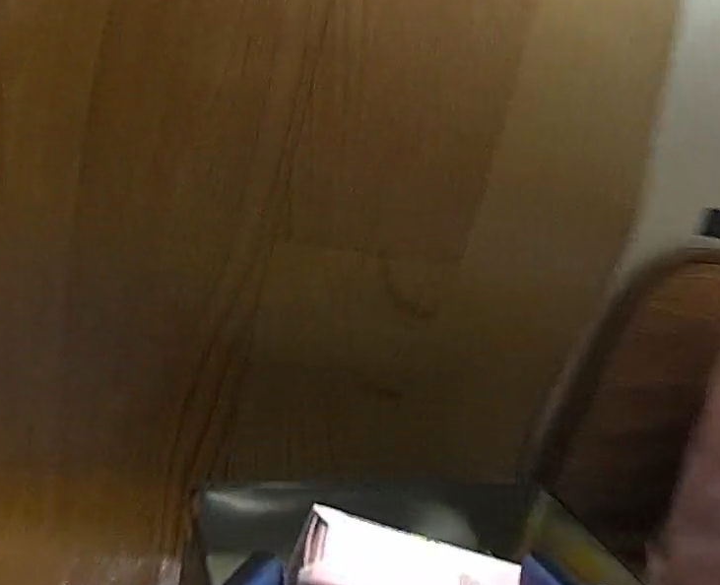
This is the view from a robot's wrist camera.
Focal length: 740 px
<question>The point at x=242, y=24 is how far from the camera?</question>
<answer>28.6 cm from the camera.</answer>
<question>If I'm looking through this camera, how far away is the point at x=314, y=437?</question>
<answer>Roughly 38.2 cm from the viewpoint.</answer>
<question>Of the two, the point at x=251, y=152 and the point at x=148, y=473, which is closest to the camera?</question>
<answer>The point at x=251, y=152 is the nearer one.</answer>
<question>does the camera sit more than 58 cm from the point at x=291, y=325
Yes or no?</question>
<answer>no</answer>
